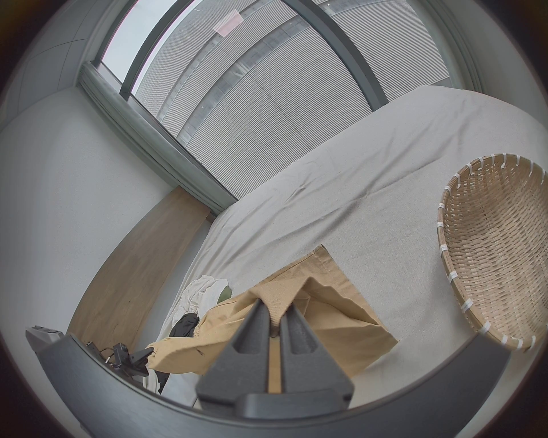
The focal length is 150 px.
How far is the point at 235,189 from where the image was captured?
4.302 ft

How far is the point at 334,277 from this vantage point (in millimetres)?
256

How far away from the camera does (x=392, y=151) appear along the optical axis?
1.167 ft

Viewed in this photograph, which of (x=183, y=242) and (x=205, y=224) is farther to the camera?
(x=205, y=224)

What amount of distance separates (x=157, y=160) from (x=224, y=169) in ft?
1.951

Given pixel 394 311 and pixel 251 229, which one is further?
pixel 251 229

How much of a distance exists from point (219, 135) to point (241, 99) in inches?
13.10

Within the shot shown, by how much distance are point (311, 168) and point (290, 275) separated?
531mm

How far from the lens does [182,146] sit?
1105 mm

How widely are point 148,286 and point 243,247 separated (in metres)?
0.718

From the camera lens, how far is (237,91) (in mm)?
820

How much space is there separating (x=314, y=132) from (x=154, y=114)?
1411 millimetres

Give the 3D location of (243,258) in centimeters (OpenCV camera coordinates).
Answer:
(-11.3, 14.5, 53.5)

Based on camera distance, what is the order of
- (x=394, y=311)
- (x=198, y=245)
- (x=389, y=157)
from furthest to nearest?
(x=198, y=245) → (x=389, y=157) → (x=394, y=311)

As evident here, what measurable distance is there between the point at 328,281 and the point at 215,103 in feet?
4.195

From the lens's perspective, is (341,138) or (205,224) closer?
(341,138)

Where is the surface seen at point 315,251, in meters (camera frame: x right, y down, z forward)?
(0.096, 0.074, 0.328)

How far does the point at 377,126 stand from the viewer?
51.9 cm

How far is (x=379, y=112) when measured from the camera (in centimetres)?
59.4

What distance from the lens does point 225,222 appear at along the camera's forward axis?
1025mm

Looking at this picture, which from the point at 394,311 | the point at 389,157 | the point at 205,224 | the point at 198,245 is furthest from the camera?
the point at 205,224

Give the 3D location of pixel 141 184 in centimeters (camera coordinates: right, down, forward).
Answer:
(-111.5, -29.7, 97.7)

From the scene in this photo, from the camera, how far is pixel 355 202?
34.2 cm
